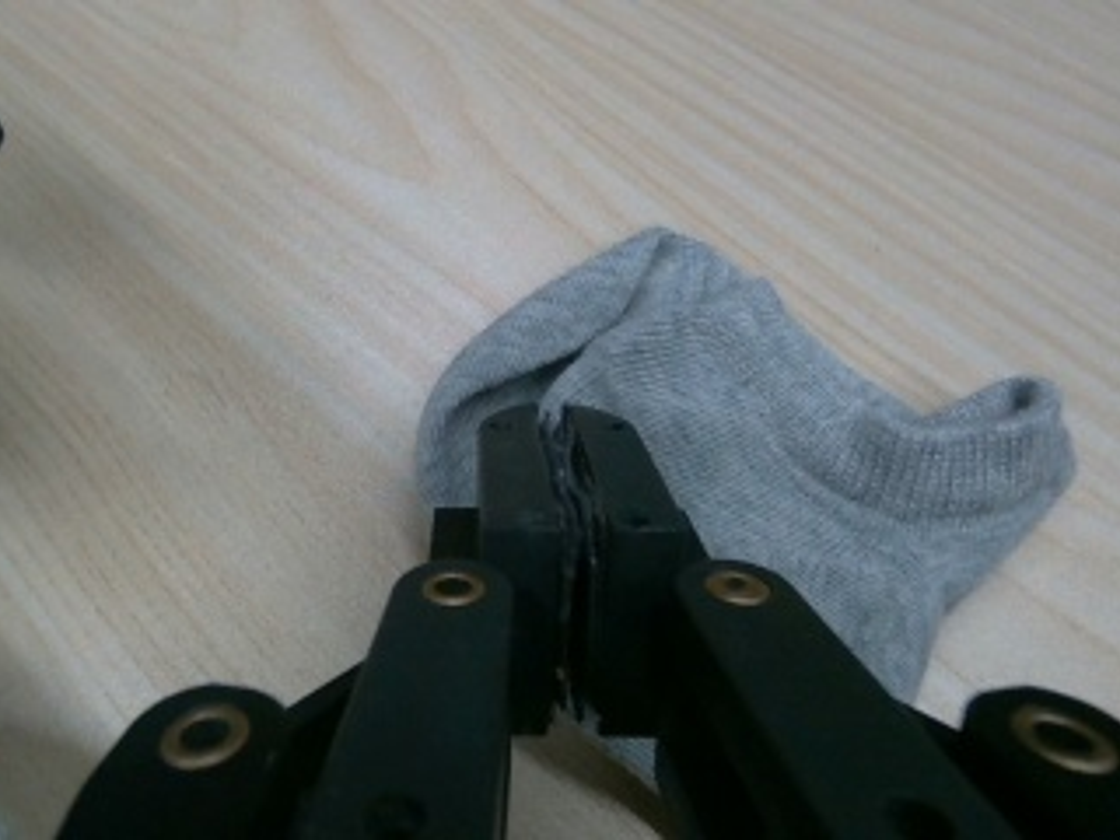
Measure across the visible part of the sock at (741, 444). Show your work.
Real span ≈ 8.5 cm
Edges: (477, 336), (1005, 553)
Apparent span = √((1005 − 477)² + (553 − 336)²) = 571 px
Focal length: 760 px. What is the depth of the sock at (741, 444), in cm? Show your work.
Depth = focal length × real span / apparent span = 760 × 8.5 / 571 = 11.3 cm
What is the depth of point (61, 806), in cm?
10.0
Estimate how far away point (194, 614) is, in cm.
11.2
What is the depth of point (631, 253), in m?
0.125
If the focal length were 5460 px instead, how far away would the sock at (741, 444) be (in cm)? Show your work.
Depth = focal length × real span / apparent span = 5460 × 8.5 / 571 = 81.3 cm
